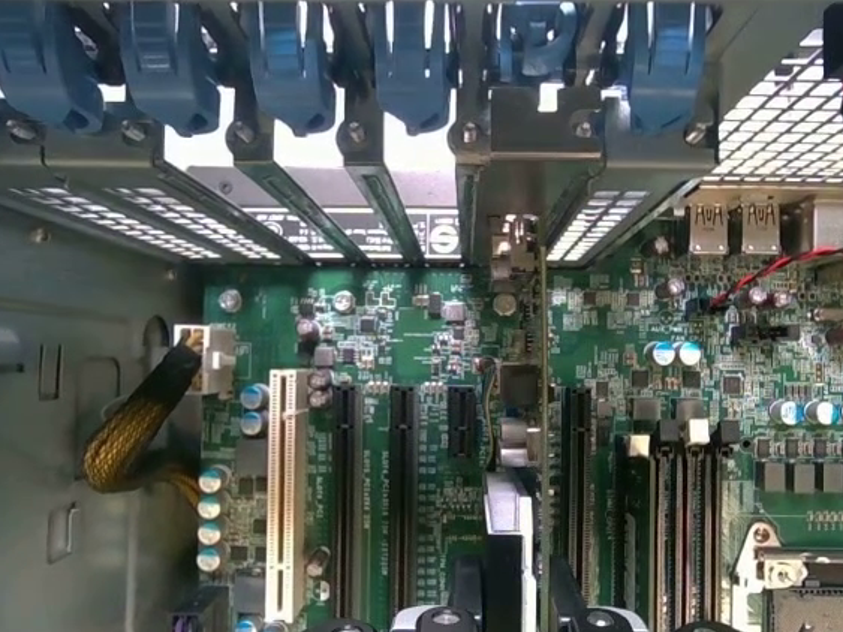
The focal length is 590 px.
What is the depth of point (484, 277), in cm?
21.5
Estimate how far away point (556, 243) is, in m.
0.170
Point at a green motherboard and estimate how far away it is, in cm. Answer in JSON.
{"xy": [705, 372], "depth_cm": 21.3}
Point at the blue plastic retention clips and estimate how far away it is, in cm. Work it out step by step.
Pixel: (292, 56)
Edge pixels: (253, 74), (326, 60)
Apparent span = sqrt((326 - 253)^2 + (74 - 60)^2) = 74 px
True span: about 1.2 cm
Depth = focal length * true span / apparent span = 590 * 1.2 / 74 = 9.6 cm
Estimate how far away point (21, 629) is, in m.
0.140
